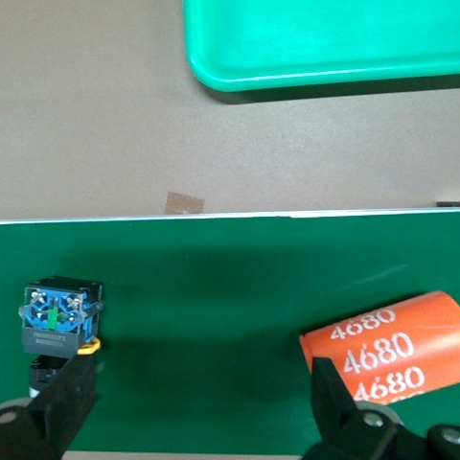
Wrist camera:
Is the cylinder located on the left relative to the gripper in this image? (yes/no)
no
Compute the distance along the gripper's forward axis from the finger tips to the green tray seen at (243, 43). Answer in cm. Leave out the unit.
13.1
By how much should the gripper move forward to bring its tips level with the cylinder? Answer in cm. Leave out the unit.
1.9
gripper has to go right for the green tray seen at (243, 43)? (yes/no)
yes
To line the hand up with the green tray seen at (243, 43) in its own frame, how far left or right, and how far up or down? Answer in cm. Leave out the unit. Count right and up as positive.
2.2, 18.5
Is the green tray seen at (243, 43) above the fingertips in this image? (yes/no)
yes
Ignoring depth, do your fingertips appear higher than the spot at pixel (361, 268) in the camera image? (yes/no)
no
